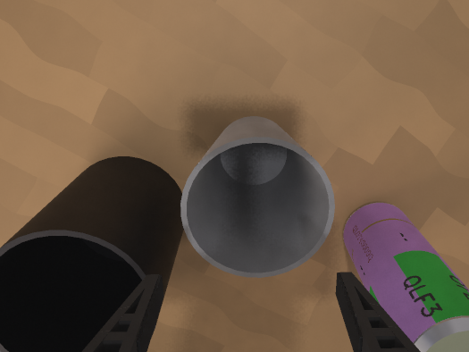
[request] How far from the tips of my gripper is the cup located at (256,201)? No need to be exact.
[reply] 0.15 m
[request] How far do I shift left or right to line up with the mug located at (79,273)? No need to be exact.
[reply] left 0.12 m
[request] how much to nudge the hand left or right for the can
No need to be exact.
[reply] right 0.09 m
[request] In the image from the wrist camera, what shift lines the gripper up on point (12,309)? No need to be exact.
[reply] left 0.13 m; down 0.07 m
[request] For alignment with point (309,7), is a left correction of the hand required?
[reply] no
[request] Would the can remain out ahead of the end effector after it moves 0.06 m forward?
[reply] yes
